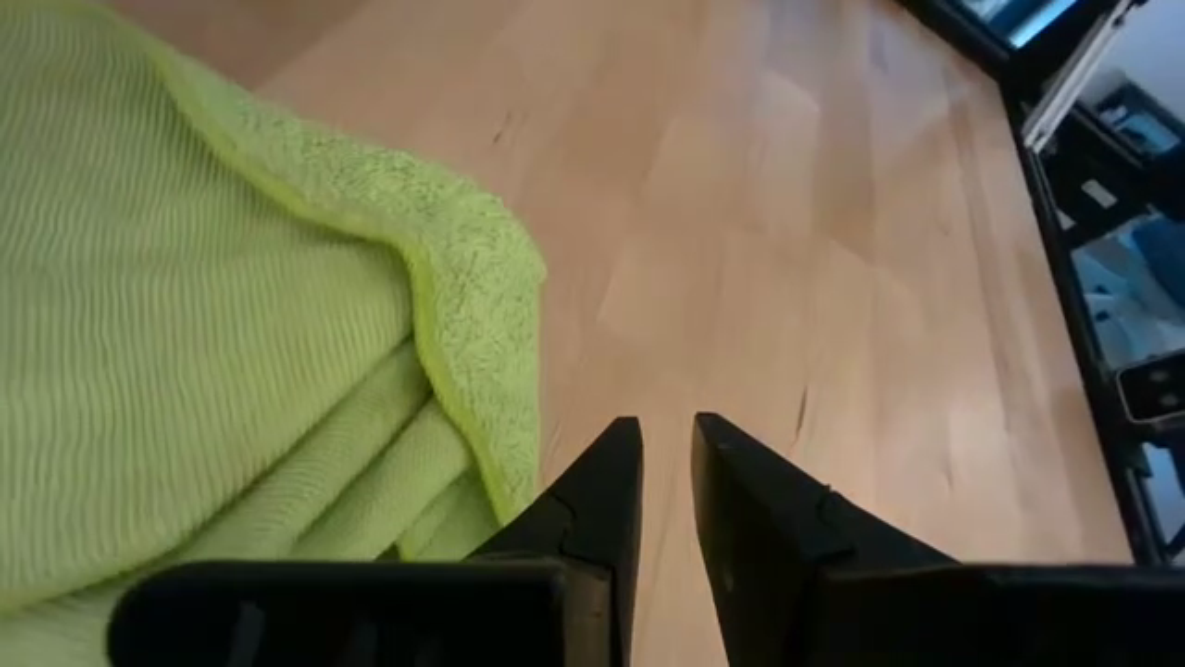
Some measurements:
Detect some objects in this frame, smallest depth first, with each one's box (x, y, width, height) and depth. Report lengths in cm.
- green cloth: [0, 0, 543, 667], 13.3 cm
- black metal frame: [898, 0, 283, 565], 63.4 cm

